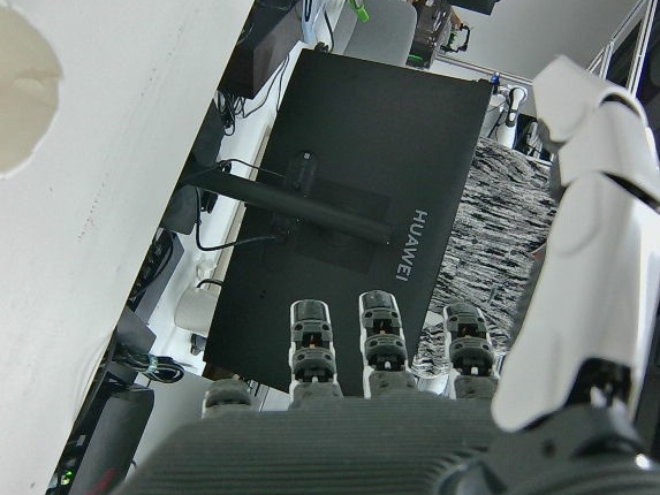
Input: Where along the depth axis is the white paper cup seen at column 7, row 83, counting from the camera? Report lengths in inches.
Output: About 9.2 inches.
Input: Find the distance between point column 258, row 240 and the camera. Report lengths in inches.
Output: About 30.5 inches.
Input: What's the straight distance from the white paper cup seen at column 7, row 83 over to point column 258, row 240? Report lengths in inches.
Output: About 21.5 inches.
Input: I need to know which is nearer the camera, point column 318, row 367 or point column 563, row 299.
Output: Point column 563, row 299.
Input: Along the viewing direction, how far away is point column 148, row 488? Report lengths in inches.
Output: About 4.1 inches.
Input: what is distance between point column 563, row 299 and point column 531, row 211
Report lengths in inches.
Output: About 52.9 inches.
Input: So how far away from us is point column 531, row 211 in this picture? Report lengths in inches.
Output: About 53.3 inches.
